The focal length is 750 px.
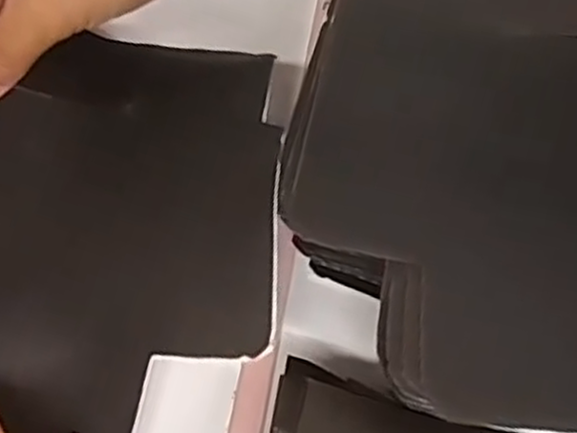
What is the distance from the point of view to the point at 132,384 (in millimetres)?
269

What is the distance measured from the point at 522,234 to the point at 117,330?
143 millimetres

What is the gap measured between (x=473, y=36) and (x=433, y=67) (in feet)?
0.065

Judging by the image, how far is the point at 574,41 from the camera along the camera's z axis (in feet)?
0.894

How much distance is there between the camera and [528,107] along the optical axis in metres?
0.266

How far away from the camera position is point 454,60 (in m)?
0.269

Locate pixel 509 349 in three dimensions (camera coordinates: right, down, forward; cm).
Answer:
(6.8, 4.0, 24.5)

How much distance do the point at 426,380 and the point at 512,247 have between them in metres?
0.054

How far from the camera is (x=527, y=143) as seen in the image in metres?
0.264

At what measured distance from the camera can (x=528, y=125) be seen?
0.870ft

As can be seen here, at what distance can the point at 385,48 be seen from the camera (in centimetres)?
26.8

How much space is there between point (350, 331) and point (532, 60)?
0.124 metres

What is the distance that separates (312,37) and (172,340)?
0.155m

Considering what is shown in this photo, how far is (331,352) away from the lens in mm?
302

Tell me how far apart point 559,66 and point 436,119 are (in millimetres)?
51

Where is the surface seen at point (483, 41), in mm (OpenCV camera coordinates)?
(71, -64, 272)

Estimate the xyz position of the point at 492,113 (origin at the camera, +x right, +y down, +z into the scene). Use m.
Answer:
(0.071, -0.037, 0.265)

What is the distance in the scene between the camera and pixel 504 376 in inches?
9.51
